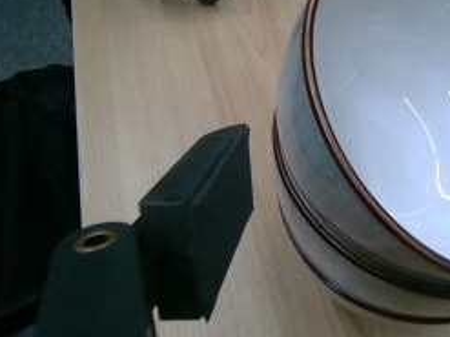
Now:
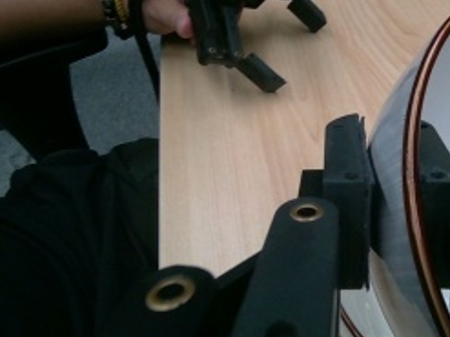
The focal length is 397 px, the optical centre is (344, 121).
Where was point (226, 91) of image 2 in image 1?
[156, 2]
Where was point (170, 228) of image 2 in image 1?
[92, 151]
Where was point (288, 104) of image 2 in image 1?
[231, 18]
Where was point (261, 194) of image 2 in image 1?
[202, 112]
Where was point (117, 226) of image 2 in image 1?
[25, 159]
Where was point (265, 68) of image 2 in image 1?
out of view
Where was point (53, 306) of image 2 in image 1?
out of view
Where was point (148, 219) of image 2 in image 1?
[66, 151]
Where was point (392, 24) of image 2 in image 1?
out of view
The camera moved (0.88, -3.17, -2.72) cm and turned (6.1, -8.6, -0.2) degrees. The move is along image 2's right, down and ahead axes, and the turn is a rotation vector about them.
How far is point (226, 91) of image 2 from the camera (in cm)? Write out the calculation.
In image 1: (156, 2)
Lens distortion: small
Without the rotation = (156, 2) rotated by (-6.1, 8.6, 0.2) degrees = (229, 52)
Shift in y = 52 - 91 = -39 px
Pixels from centre = 52 - 121 = -69 px
Depth = (focal length * move down - pixels from centre * move ahead) / shift = (397 * (-3.17) - (-69) * (-2.72)) / (-39) = (-1258.49 - 187.68) / (-39) = -1446.17 / (-39) = 37.1 cm
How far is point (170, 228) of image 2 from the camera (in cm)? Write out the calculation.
In image 1: (92, 151)
Lens distortion: small
Without the rotation = (92, 151) rotated by (-6.1, 8.6, 0.2) degrees = (166, 189)
Shift in y = 189 - 228 = -39 px
Pixels from centre = 189 - 121 = 68 px
Depth = (focal length * move down - pixels from centre * move ahead) / shift = (397 * (-3.17) - 68 * (-2.72)) / (-39) = (-1258.49 - (-184.96)) / (-39) = -1073.53 / (-39) = 27.5 cm
